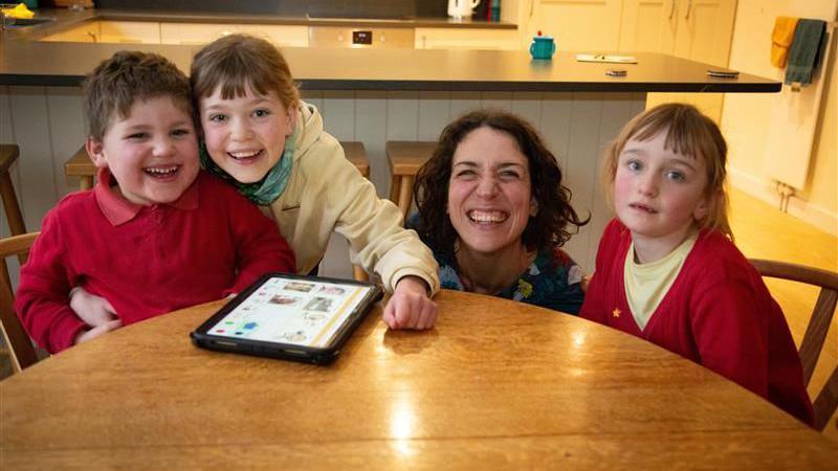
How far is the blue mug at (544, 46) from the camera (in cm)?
321.9
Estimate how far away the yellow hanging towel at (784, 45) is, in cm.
423.0
